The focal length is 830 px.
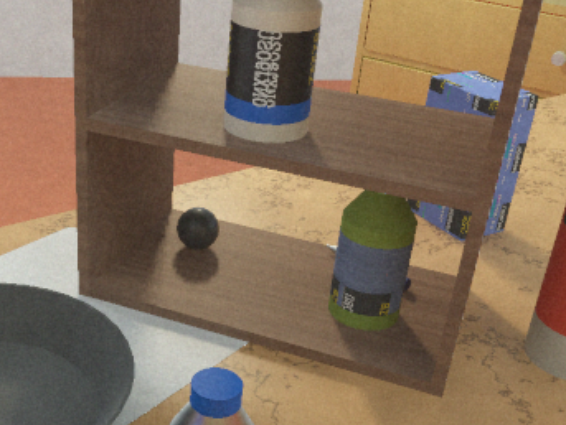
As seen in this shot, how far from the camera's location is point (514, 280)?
86.3 centimetres

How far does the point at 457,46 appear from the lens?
1802 millimetres

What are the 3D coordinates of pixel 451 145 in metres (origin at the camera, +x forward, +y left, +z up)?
(0.692, -0.135, 0.054)

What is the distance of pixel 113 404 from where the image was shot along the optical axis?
58.2 cm

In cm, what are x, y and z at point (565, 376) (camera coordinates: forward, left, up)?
(71.7, -23.5, -13.8)

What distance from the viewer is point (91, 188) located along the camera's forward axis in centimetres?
71.0

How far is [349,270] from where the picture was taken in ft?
2.35

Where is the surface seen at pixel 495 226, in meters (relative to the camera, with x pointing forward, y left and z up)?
(0.951, -0.235, -0.016)

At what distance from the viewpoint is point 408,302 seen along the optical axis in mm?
782

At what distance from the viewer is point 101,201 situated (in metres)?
0.73

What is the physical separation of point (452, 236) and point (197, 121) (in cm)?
37.2

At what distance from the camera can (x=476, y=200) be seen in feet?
1.98

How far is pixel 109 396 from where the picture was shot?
60.0cm
